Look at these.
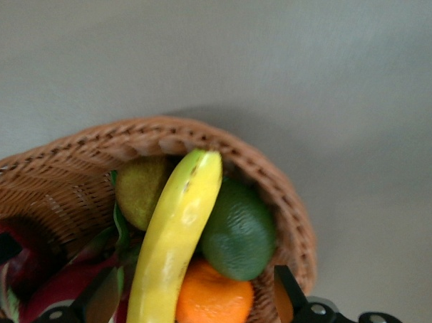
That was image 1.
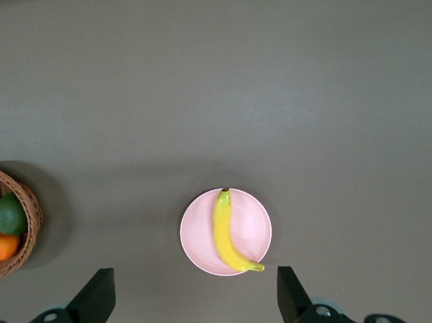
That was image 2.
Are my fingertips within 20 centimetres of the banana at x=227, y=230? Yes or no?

No

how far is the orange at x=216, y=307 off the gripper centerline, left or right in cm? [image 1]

right by 1.3

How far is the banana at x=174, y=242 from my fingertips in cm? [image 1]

3.7

